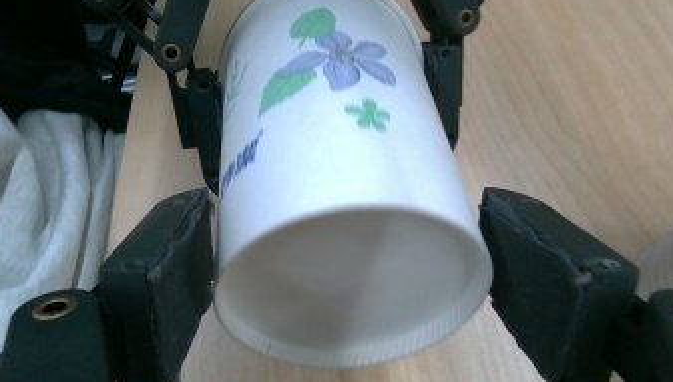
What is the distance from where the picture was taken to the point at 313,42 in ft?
0.277

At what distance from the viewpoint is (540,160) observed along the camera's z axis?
0.764 feet

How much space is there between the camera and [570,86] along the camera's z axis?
25.8 centimetres

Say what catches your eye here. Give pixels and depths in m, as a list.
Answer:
- cup (337,186): 0.066 m

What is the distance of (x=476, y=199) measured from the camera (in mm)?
223

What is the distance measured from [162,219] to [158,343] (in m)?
0.023

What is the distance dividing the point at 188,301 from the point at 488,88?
236 millimetres

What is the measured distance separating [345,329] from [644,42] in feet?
0.945

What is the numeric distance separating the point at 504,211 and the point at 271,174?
42 millimetres

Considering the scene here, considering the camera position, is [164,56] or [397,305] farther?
[164,56]

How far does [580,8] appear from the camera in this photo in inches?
11.51

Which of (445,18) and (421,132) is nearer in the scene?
(421,132)

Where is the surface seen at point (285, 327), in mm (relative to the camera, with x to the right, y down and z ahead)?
(-10, 25, 80)

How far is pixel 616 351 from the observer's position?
0.213ft

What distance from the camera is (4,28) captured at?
10.52 inches

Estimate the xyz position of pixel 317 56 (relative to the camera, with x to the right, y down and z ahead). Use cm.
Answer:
(-0.4, -2.5, 8.1)

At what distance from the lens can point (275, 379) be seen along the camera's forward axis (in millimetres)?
185

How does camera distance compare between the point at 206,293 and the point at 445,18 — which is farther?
the point at 445,18
